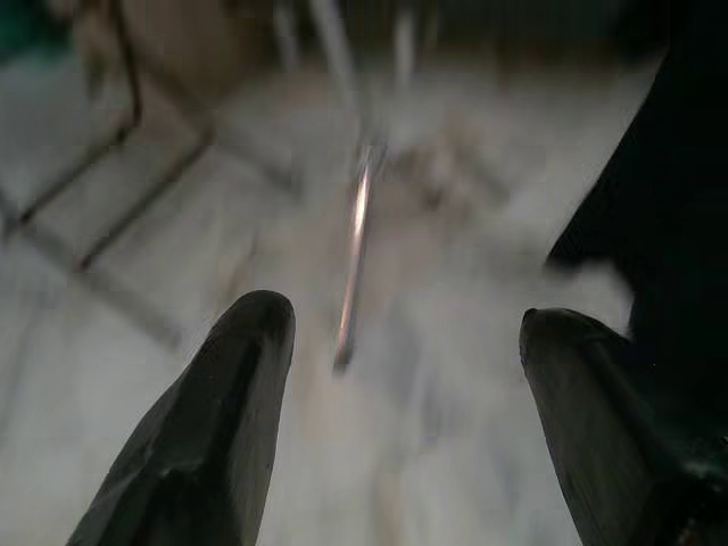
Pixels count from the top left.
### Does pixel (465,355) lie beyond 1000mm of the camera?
No.

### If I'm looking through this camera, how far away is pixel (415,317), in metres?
0.835m.

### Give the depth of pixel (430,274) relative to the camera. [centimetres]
87.2cm.

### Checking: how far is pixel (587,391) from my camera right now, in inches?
2.8in.

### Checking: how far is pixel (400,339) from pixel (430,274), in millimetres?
138mm.

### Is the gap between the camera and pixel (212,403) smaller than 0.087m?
Yes.

